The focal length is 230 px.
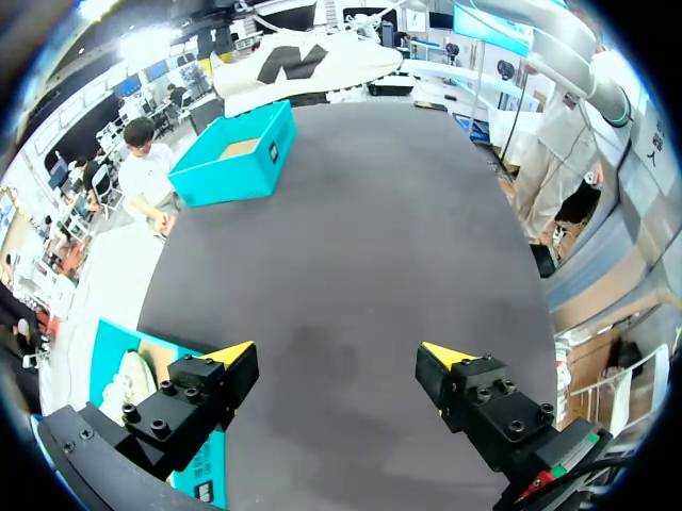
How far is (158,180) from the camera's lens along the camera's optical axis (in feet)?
3.589

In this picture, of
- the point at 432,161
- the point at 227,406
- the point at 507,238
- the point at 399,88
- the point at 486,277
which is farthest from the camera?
the point at 399,88

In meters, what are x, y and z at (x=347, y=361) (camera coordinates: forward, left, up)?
(0.334, -0.014, -0.161)

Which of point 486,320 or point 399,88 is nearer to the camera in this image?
point 486,320

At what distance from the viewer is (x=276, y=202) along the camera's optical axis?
53.5 centimetres

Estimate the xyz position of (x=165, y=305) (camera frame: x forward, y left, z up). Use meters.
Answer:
(0.413, 0.413, -0.106)

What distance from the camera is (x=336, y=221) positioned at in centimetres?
48.2

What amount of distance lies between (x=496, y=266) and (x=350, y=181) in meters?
0.400

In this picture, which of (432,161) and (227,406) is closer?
(227,406)

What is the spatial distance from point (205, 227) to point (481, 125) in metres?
2.764

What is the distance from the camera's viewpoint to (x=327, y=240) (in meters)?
0.459

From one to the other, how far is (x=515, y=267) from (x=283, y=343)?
491mm

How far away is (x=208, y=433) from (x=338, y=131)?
0.831 m

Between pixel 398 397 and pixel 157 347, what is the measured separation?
19.75 inches

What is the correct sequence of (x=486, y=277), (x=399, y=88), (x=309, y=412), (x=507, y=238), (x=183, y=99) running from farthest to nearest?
(x=183, y=99) > (x=399, y=88) > (x=507, y=238) > (x=486, y=277) > (x=309, y=412)

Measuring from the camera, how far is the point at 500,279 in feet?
1.219

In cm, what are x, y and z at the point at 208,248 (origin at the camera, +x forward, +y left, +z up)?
(48.4, 31.9, 2.9)

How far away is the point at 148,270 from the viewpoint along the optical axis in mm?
1454

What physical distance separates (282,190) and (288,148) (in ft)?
0.650

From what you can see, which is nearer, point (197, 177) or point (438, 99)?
point (197, 177)

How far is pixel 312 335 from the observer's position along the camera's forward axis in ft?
1.183

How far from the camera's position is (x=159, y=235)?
1.143 metres

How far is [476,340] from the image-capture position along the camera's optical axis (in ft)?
1.055
